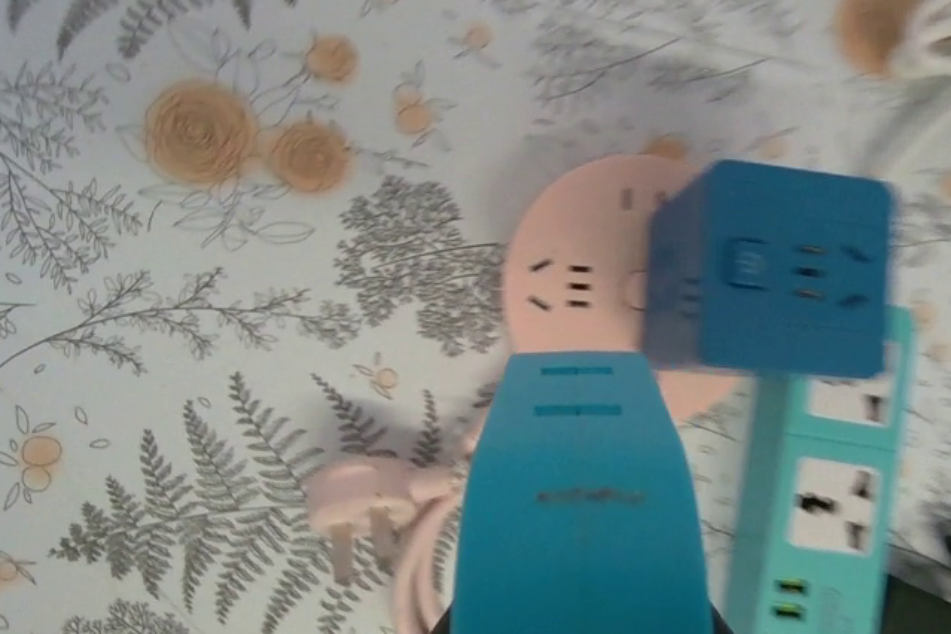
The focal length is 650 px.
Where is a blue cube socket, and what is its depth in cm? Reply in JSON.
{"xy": [771, 234], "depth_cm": 18.1}
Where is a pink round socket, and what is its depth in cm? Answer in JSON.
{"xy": [575, 268], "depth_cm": 23.6}
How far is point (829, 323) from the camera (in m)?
0.184
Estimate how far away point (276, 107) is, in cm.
24.6
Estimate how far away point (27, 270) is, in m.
0.232
